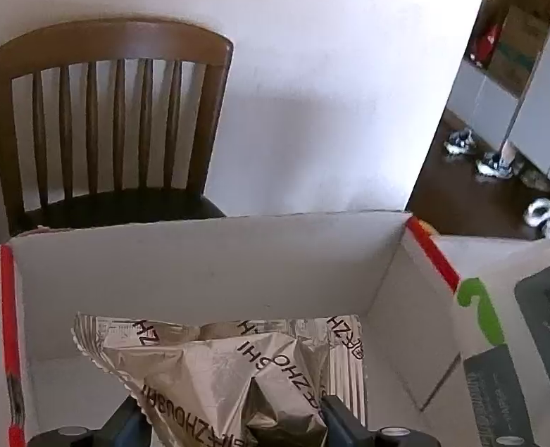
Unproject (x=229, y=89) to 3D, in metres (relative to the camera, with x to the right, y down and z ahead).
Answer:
(-0.093, -0.286, 1.091)

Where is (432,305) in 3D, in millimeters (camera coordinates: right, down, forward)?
(111, 55, 356)

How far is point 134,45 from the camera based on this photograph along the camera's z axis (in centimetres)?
90.1

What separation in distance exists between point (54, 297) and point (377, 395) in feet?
0.796

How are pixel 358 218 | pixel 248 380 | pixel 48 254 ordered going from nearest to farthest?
pixel 248 380, pixel 48 254, pixel 358 218

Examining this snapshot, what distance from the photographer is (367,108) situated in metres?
1.232

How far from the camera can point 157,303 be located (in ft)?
1.116

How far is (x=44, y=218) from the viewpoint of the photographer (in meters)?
0.954

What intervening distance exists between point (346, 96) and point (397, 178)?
320 mm

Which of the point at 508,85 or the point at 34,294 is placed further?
the point at 508,85

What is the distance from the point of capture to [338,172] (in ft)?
4.378

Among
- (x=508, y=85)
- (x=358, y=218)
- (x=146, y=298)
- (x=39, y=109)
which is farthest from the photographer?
(x=508, y=85)

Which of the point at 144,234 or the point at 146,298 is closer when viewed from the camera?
the point at 144,234

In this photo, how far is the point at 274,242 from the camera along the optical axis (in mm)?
347

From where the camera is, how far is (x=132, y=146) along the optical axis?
104.1 cm

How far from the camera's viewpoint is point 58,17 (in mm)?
872

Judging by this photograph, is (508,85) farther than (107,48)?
Yes

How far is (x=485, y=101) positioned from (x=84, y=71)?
2362mm

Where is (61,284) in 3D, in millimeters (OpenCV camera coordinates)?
(-129, 35, 299)

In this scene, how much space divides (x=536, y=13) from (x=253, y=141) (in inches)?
80.74

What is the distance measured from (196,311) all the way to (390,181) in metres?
1.129

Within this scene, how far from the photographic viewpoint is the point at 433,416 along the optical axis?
13.92 inches

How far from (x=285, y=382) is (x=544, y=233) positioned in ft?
7.897
